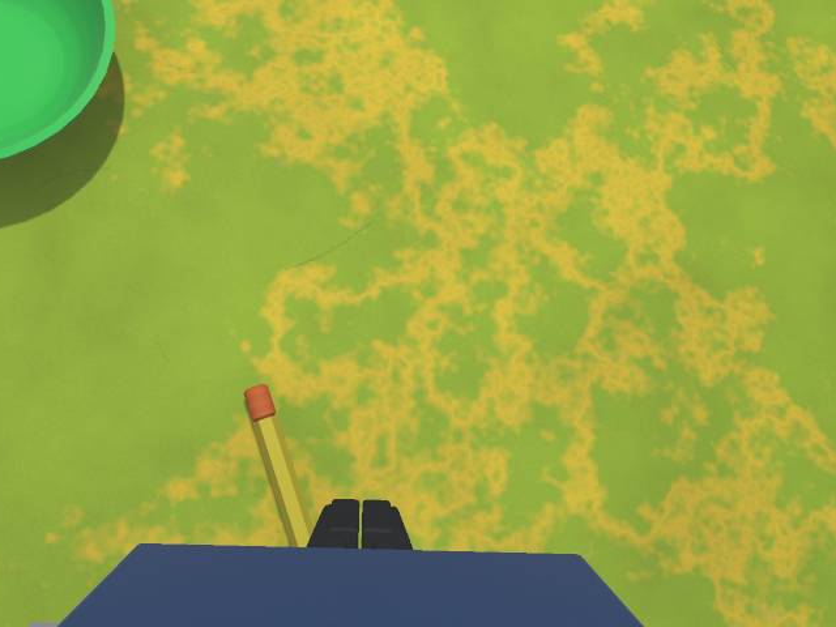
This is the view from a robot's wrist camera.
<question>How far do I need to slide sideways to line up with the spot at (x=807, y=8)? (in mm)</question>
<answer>right 193 mm</answer>
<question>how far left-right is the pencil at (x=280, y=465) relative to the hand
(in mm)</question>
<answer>left 26 mm</answer>
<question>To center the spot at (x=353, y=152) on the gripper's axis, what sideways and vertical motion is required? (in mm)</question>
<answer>left 3 mm, up 111 mm</answer>
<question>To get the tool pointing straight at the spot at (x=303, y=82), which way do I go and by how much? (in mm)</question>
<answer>left 22 mm, up 138 mm</answer>
